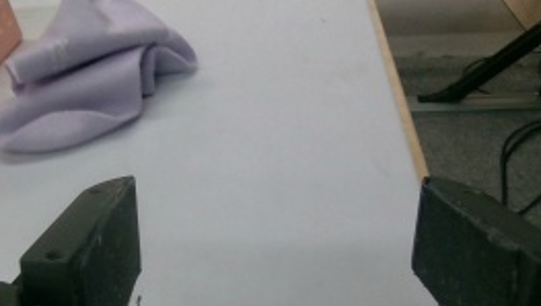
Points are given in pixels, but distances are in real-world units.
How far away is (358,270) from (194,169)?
9.1cm

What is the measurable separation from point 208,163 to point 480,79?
129.1cm

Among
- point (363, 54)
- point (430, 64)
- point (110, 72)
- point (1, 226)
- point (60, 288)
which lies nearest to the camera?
point (60, 288)

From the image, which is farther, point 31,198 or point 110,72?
point 110,72

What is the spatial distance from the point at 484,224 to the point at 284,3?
11.93 inches

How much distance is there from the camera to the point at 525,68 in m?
1.460

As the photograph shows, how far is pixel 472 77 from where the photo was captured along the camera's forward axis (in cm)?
133.1

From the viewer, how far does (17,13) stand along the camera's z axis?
404 mm

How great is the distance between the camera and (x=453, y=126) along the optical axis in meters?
1.314

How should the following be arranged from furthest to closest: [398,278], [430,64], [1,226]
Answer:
[430,64] > [1,226] > [398,278]

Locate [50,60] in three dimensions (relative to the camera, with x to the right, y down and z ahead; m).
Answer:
(-0.112, -0.047, 0.223)

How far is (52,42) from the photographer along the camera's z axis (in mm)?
224

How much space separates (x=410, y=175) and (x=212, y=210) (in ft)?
0.279

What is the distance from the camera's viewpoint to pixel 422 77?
1510 millimetres

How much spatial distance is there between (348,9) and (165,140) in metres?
0.179

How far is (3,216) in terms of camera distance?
0.195 m

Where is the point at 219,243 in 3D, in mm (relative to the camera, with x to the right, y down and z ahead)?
(-20, 36, 173)

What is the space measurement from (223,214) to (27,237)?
8.5cm

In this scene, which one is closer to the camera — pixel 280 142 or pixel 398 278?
pixel 398 278

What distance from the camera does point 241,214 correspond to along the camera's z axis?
0.602ft

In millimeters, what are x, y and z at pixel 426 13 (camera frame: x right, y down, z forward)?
(622, -558, 1875)

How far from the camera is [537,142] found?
1222 mm

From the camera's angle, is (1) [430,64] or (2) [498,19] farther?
(2) [498,19]
